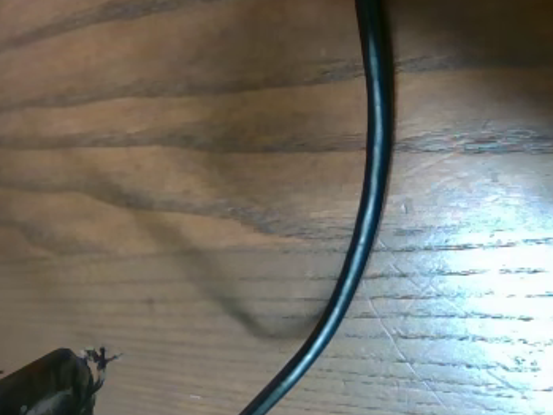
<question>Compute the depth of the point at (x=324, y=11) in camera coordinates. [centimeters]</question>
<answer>9.3cm.</answer>
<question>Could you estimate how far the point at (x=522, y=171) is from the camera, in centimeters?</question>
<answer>8.6cm.</answer>
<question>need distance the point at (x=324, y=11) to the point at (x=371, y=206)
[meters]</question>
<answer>0.038m.</answer>
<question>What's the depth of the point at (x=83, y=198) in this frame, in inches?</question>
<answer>6.0in.</answer>
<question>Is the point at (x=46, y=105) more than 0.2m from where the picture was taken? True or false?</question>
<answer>False.</answer>
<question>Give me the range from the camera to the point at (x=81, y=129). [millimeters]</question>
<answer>141mm.</answer>
